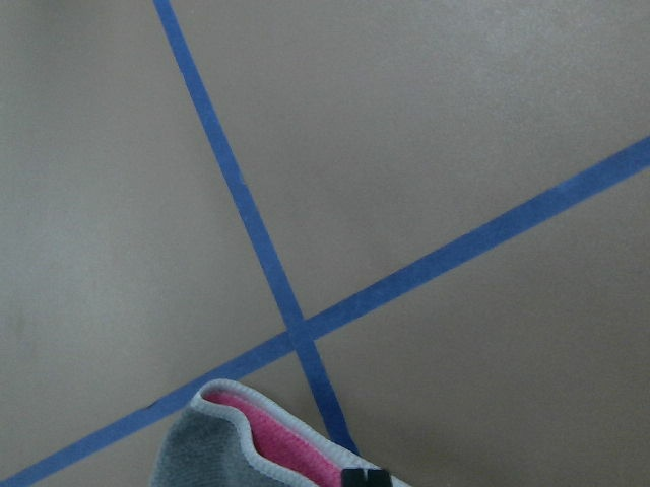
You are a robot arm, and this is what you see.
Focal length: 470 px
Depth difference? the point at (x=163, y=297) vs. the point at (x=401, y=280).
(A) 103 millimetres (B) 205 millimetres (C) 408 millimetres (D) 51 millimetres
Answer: (D) 51 millimetres
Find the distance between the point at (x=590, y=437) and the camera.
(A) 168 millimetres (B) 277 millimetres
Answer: (A) 168 millimetres
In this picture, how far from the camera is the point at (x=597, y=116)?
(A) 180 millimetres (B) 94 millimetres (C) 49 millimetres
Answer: (A) 180 millimetres
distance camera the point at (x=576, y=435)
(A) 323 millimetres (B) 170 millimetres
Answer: (B) 170 millimetres
